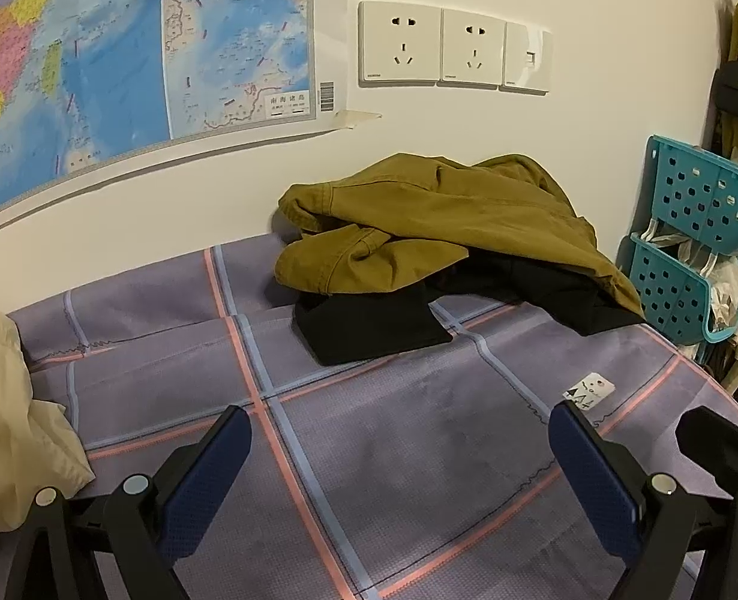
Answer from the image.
Query: how much farther is the point at (660, 146) compared to the point at (336, 485)
Result: by 275mm
Query: how much farther is the point at (614, 210) compared to the point at (372, 234)
Result: by 273mm
Query: Estimate the distance from the camera to the point at (168, 47).
Result: Roughly 214mm.
Query: Guess how far the point at (477, 258) is from the lens.
Result: About 298mm.
